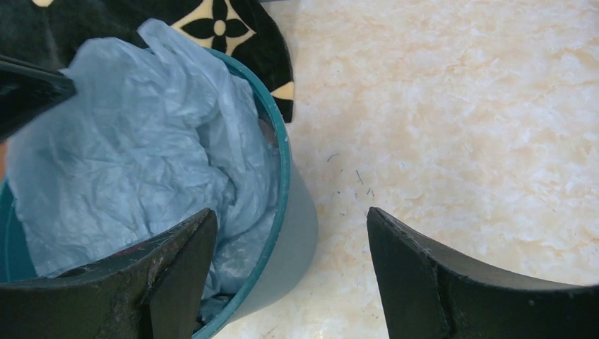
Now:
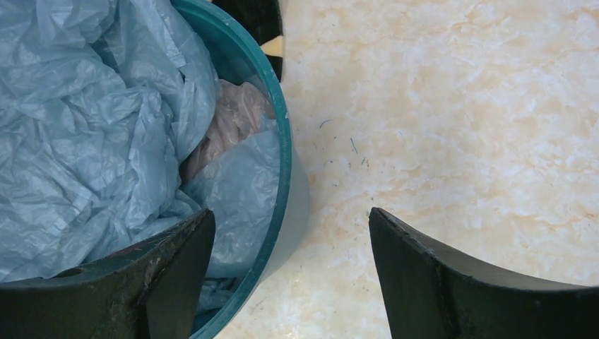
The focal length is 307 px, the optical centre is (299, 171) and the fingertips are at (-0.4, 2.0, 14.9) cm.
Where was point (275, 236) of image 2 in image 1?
[272, 248]
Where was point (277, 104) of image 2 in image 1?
[278, 130]
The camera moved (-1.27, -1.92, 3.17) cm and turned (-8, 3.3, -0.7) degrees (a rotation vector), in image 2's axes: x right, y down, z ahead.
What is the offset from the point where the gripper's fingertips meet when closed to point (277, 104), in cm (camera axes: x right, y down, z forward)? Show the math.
Same point in image 1: (278, 130)
Lens distortion: small
Corrected for the turn = (278, 130) rotated by (8, -3.3, 0.7) degrees = (260, 84)
Shift in y = 84 - 104 = -20 px
Pixels from centre = 84 - 171 = -87 px
Depth = (focal length × move down - pixels from centre × move ahead) / shift = (307 × (-1.92) - (-87) × 3.17) / (-20) = (-589.44 - (-275.79)) / (-20) = -313.65 / (-20) = 15.7 cm
Right of the camera = (x - centre x) × depth / focal length = (277 - 299) × 15.7 / 307 = -1.1 cm
Down from the camera = (y - centre y) × depth / focal length = (104 - 171) × 15.7 / 307 = -3.4 cm
Offset = (right, down, depth) - fingertips = (-1.1, -3.4, 15.7) - (-0.4, 2.0, 14.9) = (-0.7, -5.4, 0.8) cm
Would closing now pinch that exact spot? no
